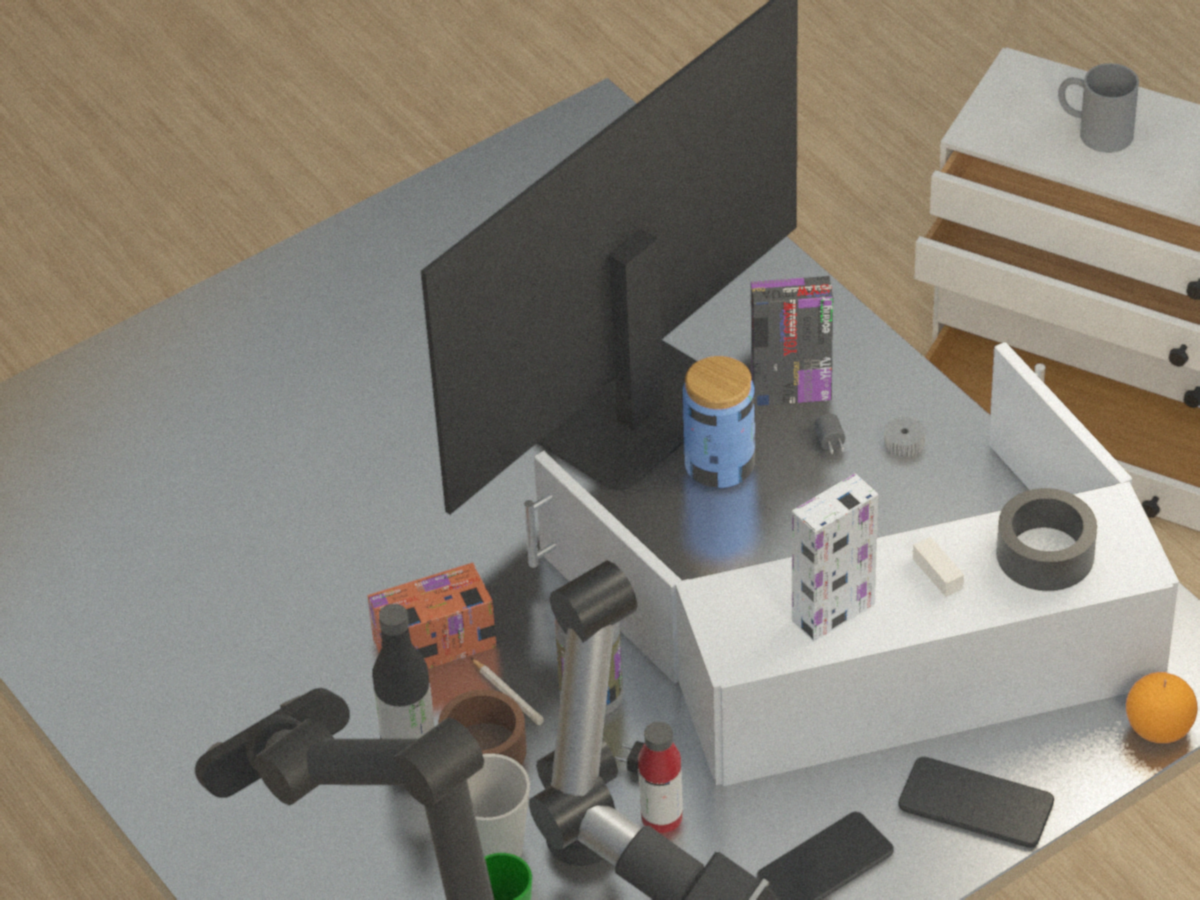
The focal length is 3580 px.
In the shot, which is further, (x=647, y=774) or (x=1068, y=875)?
(x=1068, y=875)

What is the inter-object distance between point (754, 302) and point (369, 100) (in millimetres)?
1631

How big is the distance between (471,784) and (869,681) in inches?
17.13

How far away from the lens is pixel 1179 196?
477.4 centimetres

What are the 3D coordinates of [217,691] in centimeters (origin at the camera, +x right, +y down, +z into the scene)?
(-42.5, 26.8, 397.1)

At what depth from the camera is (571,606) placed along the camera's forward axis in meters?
3.437

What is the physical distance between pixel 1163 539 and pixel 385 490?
1.273 m

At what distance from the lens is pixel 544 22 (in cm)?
572.3

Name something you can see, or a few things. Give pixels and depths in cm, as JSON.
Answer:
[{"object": "box", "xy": [441, 614], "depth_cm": 393.1}, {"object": "bottle", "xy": [660, 779], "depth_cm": 374.7}]

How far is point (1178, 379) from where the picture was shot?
16.218 feet

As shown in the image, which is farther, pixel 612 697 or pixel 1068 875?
pixel 1068 875

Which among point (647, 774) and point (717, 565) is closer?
point (647, 774)

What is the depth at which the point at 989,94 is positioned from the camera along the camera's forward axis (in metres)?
4.928

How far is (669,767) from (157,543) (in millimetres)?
735

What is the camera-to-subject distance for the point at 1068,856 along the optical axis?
455.7 cm

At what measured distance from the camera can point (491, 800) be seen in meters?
3.799

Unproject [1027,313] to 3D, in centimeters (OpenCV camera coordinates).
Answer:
(58.1, -18.6, 486.0)

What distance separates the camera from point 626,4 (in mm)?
5746
